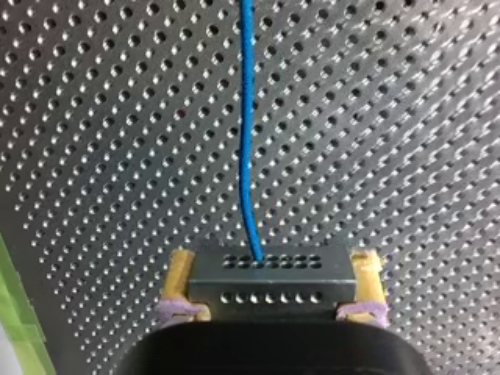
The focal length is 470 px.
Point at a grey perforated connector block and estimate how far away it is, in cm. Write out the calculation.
Pixel: (291, 286)
Opposite edges: (189, 282), (355, 282)
Size in the image = 355 − 189 = 166 px
Actual size ≈ 3.9 cm
Depth = focal length × actual size / size in the image = 470 × 3.9 / 166 = 11.0 cm
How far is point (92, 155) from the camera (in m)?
0.40
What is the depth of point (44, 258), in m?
0.46
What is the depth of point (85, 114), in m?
0.38
